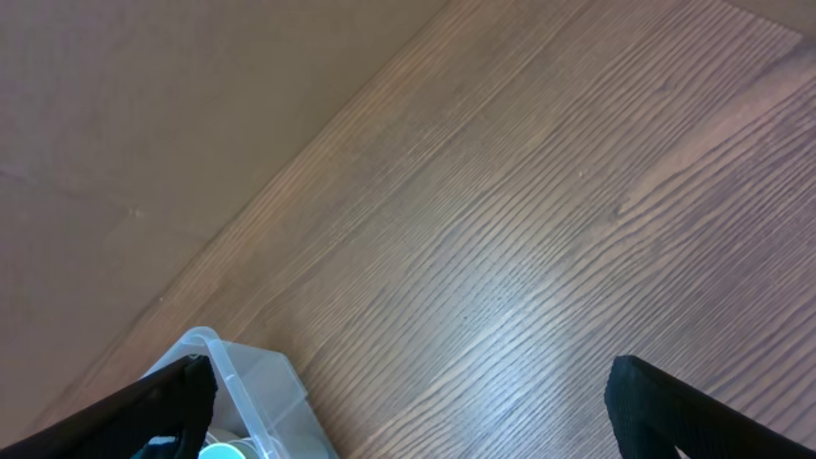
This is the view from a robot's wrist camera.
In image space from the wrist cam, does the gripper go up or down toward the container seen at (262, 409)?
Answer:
Down
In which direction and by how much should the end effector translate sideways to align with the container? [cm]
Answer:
Left by 13.5cm
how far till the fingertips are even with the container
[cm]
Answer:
20.8cm
